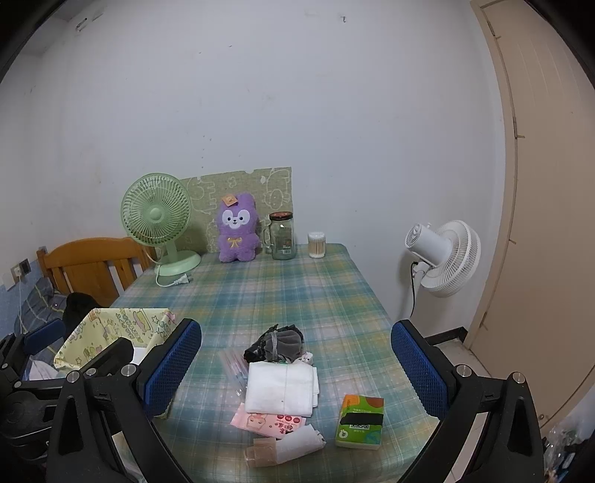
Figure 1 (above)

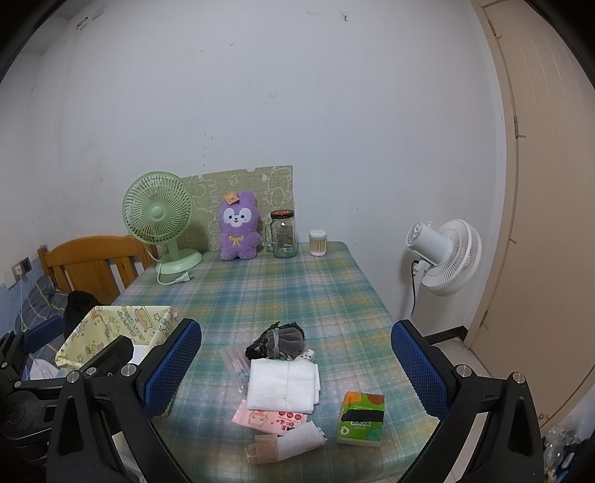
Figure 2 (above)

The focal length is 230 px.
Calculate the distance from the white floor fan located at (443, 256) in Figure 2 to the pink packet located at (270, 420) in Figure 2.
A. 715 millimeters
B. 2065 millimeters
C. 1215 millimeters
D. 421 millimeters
A.
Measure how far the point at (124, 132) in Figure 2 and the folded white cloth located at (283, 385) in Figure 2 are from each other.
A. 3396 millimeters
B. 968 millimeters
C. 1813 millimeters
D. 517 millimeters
B.
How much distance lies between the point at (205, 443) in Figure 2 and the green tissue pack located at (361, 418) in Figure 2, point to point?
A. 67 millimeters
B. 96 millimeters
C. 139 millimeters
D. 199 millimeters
D.
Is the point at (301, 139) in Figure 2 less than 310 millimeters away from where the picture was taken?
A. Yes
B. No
B.
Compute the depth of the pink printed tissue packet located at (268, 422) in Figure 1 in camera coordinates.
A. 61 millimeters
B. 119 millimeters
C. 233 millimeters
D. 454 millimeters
C.
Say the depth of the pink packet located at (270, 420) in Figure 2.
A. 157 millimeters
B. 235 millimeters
B.
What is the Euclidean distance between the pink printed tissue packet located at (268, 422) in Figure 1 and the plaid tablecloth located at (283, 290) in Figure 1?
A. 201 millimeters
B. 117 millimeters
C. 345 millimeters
C.
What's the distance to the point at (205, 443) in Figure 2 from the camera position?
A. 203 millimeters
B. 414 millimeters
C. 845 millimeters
A.
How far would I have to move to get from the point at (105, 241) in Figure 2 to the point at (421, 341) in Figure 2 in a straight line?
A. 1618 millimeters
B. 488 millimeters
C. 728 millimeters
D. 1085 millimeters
D.
